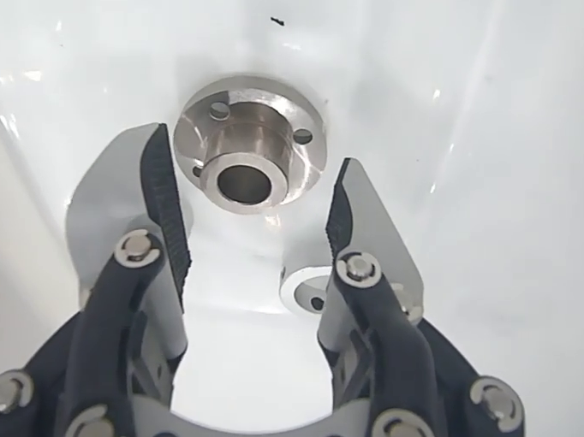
the flanged metal bushing seen at (249,151) depth estimate: 12.9 cm
true width of the flanged metal bushing seen at (249,151): 5.3 cm
